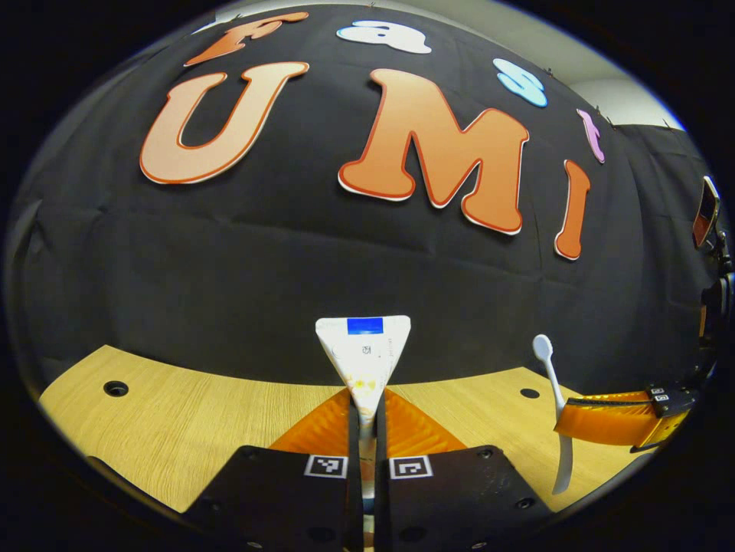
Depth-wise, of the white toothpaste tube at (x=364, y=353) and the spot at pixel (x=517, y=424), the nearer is the white toothpaste tube at (x=364, y=353).
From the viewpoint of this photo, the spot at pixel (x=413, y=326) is 460 mm away.
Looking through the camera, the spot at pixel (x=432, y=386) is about 495 mm away.
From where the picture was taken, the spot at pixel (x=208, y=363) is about 384 mm away.
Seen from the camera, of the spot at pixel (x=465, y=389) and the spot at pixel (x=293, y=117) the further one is the spot at pixel (x=465, y=389).
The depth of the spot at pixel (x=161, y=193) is 295 mm.
